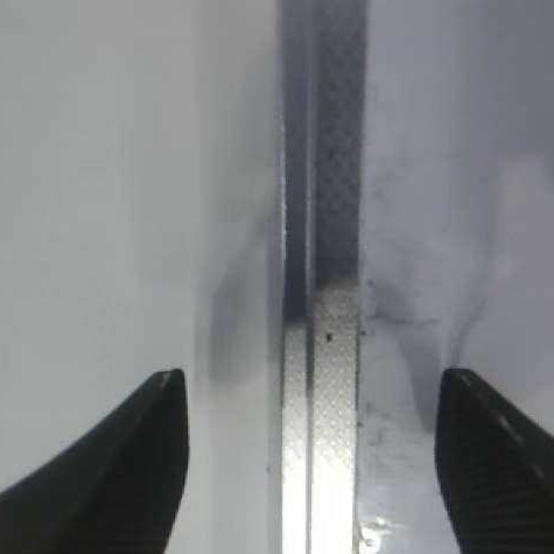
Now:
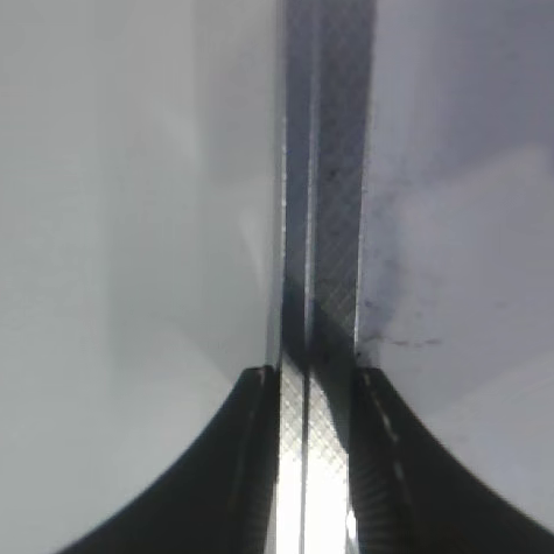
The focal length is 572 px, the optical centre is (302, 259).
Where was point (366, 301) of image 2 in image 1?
[368, 280]
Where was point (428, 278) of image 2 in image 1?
[423, 259]
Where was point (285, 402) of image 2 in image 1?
[288, 379]
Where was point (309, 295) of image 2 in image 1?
[310, 273]
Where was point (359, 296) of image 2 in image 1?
[361, 276]
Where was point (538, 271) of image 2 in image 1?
[525, 252]
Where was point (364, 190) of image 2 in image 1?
[363, 178]
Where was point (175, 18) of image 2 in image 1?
[195, 27]
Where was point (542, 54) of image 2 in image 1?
[520, 54]
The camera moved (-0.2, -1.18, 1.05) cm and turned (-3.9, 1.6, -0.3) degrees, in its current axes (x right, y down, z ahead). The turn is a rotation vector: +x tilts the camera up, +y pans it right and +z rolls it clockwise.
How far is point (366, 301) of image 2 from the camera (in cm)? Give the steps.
In image 1: (368, 280)
Lens distortion: small
Without the rotation = (368, 280) rotated by (3.9, -1.6, 0.3) degrees = (352, 241)
Shift in y = 241 - 301 = -60 px
Pixels from centre = 241 - 259 = -18 px
Depth = (focal length * move down - pixels from centre * move ahead) / shift = (572 * (-1.18) - (-18) * 1.05) / (-60) = (-674.96 - (-18.9)) / (-60) = -656.06 / (-60) = 10.9 cm
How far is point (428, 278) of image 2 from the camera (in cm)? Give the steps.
In image 1: (423, 259)
Lens distortion: small
Without the rotation = (423, 259) rotated by (3.9, -1.6, 0.3) degrees = (407, 221)
Shift in y = 221 - 278 = -57 px
Pixels from centre = 221 - 259 = -38 px
Depth = (focal length * move down - pixels from centre * move ahead) / shift = (572 * (-1.18) - (-38) * 1.05) / (-57) = (-674.96 - (-39.9)) / (-57) = -635.06 / (-57) = 11.1 cm
